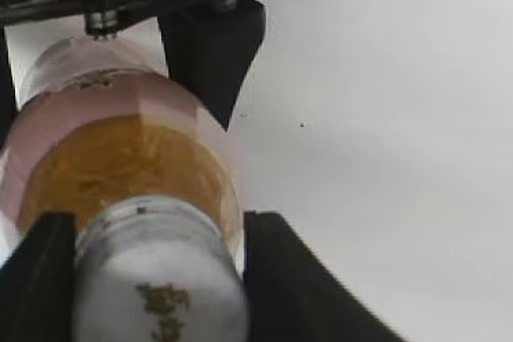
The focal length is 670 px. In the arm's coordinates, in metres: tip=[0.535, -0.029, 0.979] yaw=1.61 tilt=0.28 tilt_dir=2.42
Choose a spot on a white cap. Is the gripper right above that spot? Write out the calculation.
White cap: at (162, 322)
Where the gripper would land: (162, 265)
Offset right in the image ≈ -0.004 m
Offset up in the image ≈ -0.001 m
Image right, in the arm's axes = (cos(yaw), sin(yaw)) = (cos(1.61), sin(1.61)) = (-0.039, 0.999)
Image up, in the arm's axes = (-sin(yaw), cos(yaw)) = (-0.999, -0.039)
Move = offset right × image right + offset up × image up = -0.004 × (-0.039, 0.999) + (-0.001) × (-0.999, -0.039) = (0.001, -0.004) m
Target = tip + move = (0.535, -0.029) + (0.001, -0.004) = (0.536, -0.033) m
Distance to move = √(0.001² + (-0.004)²) = 0.004 m
Lined up (within 0.02 m)? 0.004 < 0.02, so yes
